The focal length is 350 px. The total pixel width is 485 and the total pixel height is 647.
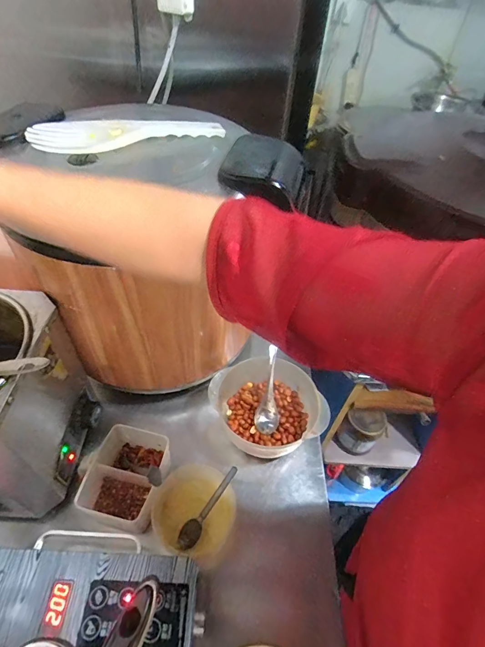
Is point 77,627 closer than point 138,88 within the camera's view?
Yes

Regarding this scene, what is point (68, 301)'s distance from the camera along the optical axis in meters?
0.447

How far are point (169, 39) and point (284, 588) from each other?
0.893m

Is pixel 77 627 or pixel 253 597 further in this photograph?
pixel 253 597

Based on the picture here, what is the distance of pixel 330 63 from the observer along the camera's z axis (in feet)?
7.369

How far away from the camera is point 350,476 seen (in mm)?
1250

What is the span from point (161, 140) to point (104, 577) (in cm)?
55.1

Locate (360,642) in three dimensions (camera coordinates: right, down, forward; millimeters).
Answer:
(115, 311, 346)

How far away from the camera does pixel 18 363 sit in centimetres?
37.3

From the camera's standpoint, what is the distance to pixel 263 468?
1.854ft

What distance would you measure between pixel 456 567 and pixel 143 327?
0.386 m

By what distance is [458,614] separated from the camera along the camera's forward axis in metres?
0.189

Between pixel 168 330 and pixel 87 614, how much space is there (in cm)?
33.1

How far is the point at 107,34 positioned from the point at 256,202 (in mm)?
639

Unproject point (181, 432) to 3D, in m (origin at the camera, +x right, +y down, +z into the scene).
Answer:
(-0.103, 0.185, 0.600)

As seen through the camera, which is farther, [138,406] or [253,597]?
[138,406]

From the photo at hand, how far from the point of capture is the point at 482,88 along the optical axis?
2.057 m

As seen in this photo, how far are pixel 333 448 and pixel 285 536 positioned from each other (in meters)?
0.586

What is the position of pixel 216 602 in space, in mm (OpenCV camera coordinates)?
(-34, 364, 462)

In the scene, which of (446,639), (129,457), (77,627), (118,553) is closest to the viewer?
(446,639)

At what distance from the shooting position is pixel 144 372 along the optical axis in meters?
0.540

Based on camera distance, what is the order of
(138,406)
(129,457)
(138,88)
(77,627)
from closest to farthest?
(77,627) < (129,457) < (138,406) < (138,88)

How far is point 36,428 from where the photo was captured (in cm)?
56.4
